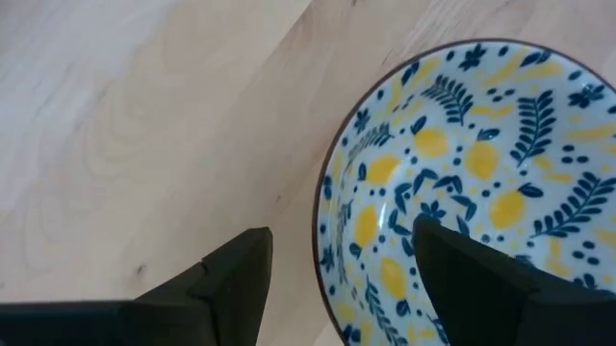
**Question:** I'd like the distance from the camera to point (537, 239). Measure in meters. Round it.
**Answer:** 0.13 m

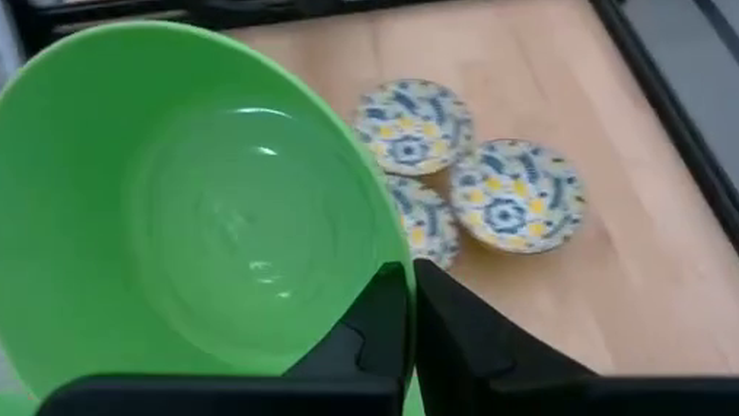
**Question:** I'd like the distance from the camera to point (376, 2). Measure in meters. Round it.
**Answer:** 0.65 m

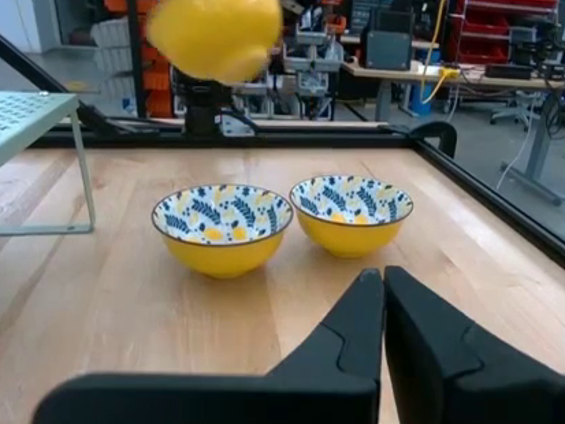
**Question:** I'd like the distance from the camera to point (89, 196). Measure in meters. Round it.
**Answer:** 0.47 m

